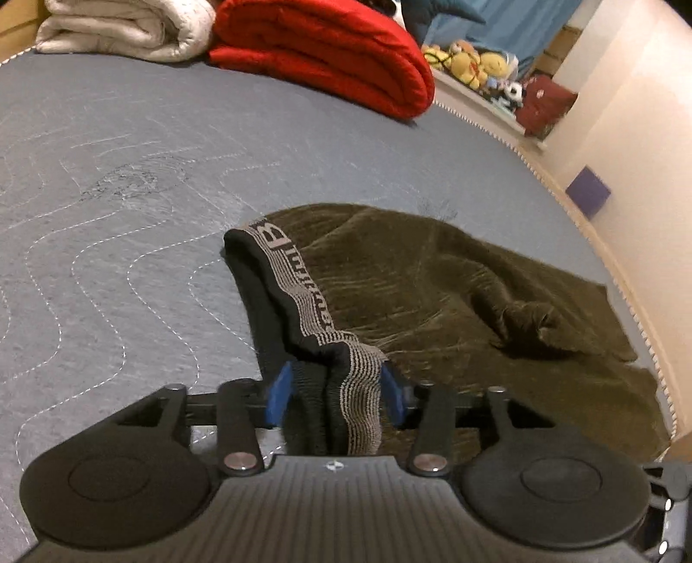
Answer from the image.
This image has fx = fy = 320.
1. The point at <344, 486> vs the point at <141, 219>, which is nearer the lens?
The point at <344, 486>
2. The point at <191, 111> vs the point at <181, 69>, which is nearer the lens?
The point at <191, 111>
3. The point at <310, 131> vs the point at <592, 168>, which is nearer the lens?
The point at <310, 131>
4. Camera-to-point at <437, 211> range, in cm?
Approximately 48.7 centimetres
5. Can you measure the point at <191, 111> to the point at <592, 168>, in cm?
Approximately 181.3 centimetres
